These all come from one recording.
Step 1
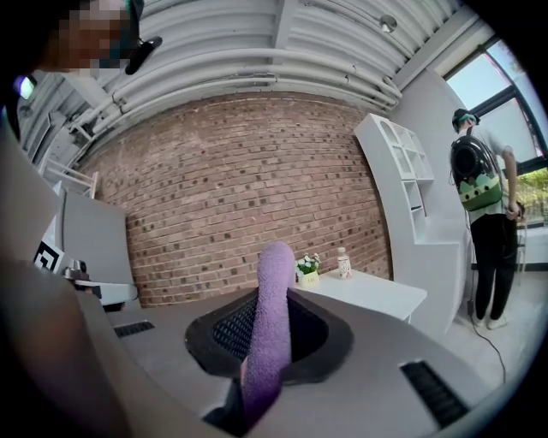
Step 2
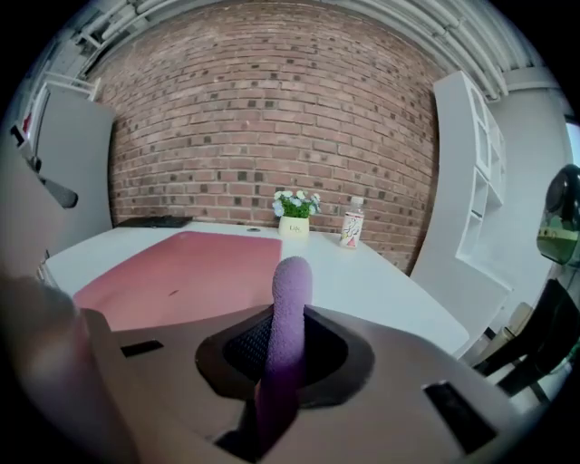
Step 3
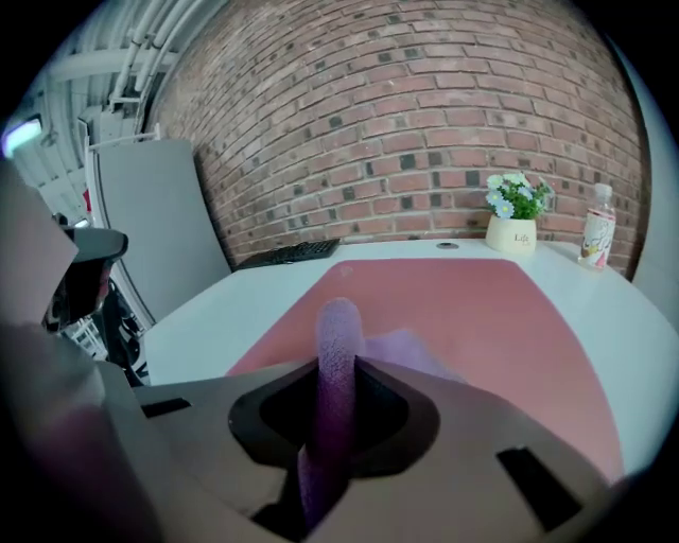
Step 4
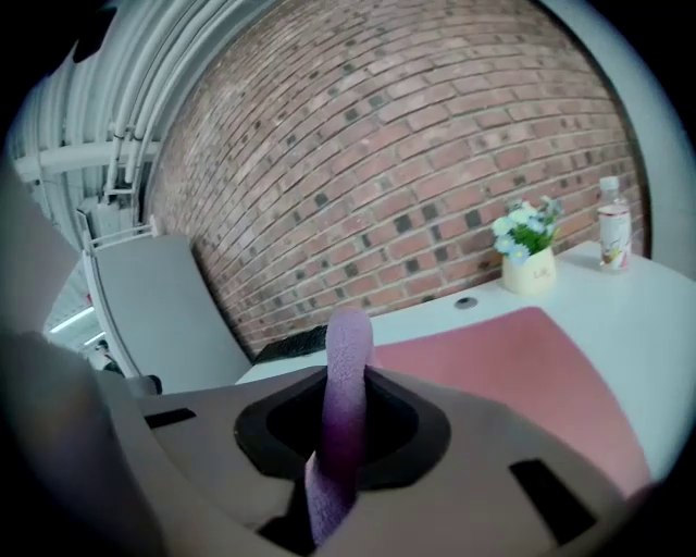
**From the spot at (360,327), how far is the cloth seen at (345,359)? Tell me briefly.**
About 2.3 cm apart.

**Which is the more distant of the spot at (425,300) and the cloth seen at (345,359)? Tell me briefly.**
That would be the spot at (425,300).

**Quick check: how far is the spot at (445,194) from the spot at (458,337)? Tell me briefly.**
I get 34.7 cm.

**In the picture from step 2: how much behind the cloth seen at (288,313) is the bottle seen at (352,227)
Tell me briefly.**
Around 34.8 cm deeper.

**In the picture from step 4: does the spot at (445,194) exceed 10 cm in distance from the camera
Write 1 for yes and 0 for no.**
1

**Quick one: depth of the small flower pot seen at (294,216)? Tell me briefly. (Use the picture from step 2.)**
It's about 51.0 cm away.

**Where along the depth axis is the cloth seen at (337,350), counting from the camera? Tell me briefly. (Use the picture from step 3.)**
9.1 cm, roughly.

